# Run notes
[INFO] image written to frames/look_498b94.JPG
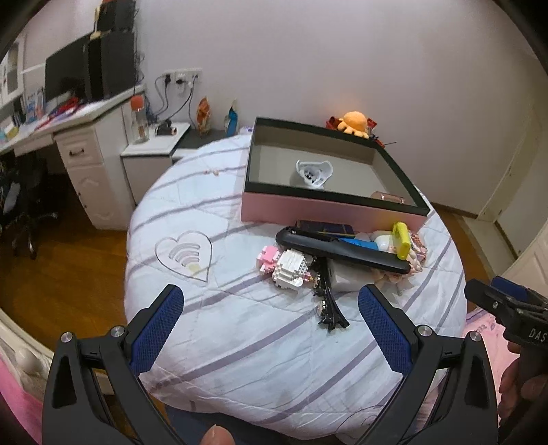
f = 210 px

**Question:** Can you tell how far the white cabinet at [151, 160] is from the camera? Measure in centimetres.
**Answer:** 89.2 cm.

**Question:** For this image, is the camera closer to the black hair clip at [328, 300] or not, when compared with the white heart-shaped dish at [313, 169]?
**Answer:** Yes.

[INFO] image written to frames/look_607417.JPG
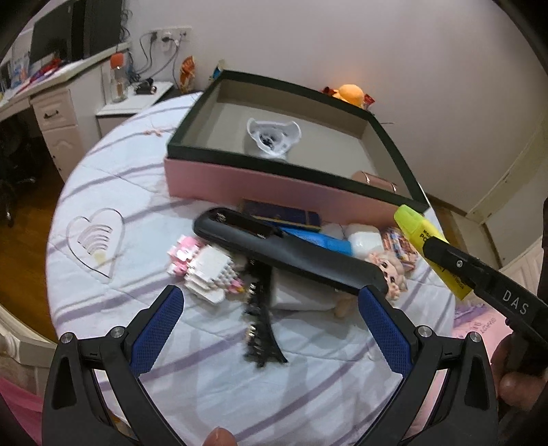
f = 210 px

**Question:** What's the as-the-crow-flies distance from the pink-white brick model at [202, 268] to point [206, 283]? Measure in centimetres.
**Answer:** 1.0 cm.

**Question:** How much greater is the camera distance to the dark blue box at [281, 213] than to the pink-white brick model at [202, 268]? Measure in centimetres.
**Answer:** 5.8 cm.

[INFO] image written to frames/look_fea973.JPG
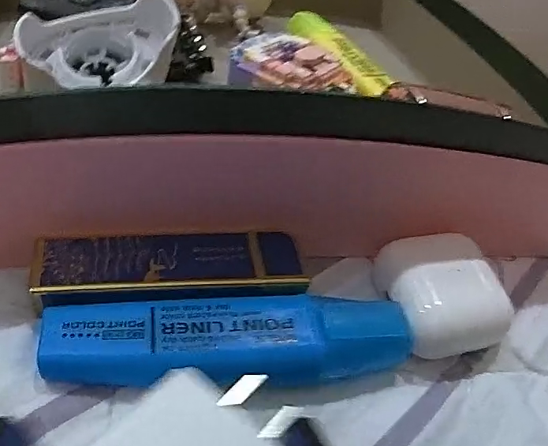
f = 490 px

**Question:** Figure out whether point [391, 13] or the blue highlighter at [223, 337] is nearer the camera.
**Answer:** The blue highlighter at [223, 337].

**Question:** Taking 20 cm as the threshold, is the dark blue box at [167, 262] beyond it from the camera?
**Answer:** No.

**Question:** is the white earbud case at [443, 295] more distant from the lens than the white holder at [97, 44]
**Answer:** No.

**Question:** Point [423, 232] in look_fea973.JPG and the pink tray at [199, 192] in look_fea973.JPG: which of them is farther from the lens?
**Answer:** Point [423, 232] in look_fea973.JPG.

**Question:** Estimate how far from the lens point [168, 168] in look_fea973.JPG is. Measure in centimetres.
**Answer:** 12.3 cm.

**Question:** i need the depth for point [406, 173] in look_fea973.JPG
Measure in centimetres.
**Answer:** 14.2 cm.

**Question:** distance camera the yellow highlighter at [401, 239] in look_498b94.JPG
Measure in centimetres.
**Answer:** 19.3 cm.

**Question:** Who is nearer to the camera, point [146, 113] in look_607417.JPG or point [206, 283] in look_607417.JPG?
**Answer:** Point [206, 283] in look_607417.JPG.

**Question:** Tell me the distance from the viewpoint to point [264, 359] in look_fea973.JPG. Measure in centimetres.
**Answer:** 11.6 cm.

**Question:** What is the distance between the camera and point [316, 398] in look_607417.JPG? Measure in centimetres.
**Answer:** 11.4 cm.

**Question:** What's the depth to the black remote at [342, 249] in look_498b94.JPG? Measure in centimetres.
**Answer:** 20.0 cm.

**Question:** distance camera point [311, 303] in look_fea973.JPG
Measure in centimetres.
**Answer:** 13.1 cm.

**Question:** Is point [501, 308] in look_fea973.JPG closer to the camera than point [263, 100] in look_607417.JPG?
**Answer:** Yes.

